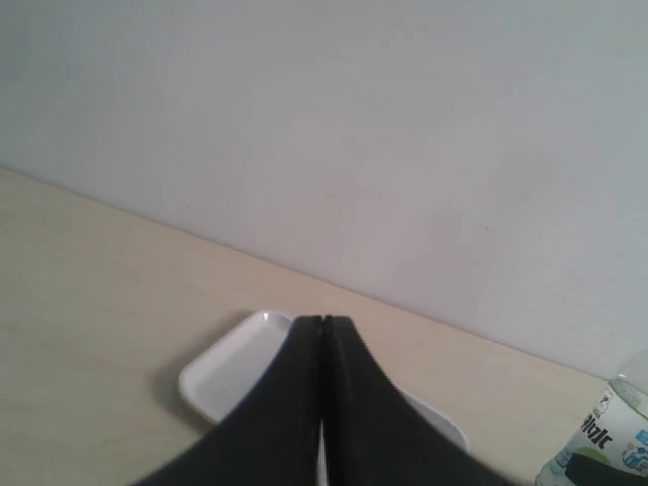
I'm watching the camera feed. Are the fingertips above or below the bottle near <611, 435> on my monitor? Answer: Above.
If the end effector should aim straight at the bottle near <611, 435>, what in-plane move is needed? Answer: Right: 23.7cm, down: 24.0cm.
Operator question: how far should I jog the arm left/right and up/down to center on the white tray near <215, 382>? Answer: Left: 9.7cm, down: 22.0cm.
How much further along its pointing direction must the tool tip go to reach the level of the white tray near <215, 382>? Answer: 26.7cm.
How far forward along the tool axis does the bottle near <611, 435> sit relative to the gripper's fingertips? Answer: 22.6cm.
